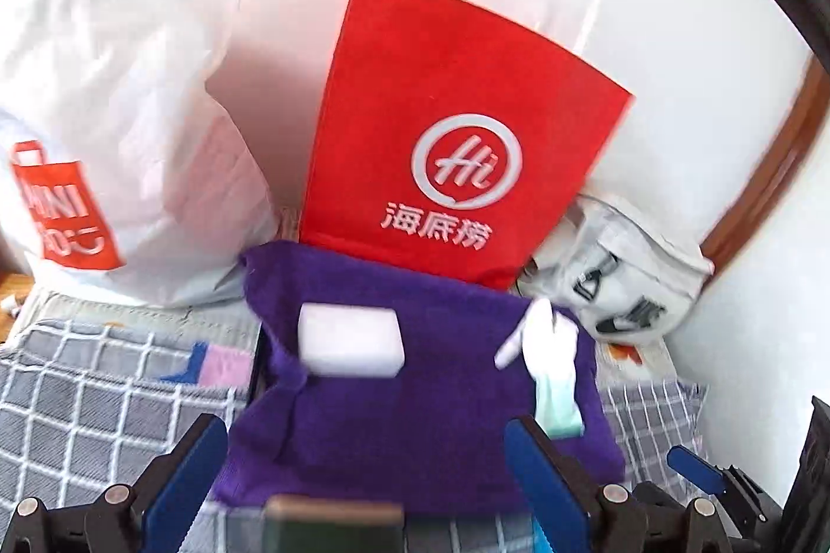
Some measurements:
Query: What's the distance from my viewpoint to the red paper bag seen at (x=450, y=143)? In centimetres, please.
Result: I'd estimate 23.6 centimetres.
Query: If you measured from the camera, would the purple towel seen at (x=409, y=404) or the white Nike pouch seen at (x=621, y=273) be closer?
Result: It looks like the purple towel is nearer.
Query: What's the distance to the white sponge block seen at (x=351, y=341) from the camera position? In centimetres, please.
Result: Around 27.9 centimetres.
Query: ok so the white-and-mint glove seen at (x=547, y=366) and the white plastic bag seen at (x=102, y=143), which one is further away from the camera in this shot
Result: The white-and-mint glove, by depth.
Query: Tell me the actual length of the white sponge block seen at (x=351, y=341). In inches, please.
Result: It's 3.2 inches long.
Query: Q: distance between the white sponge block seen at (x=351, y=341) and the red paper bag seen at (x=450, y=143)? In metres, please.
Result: Best guess: 0.167 metres.
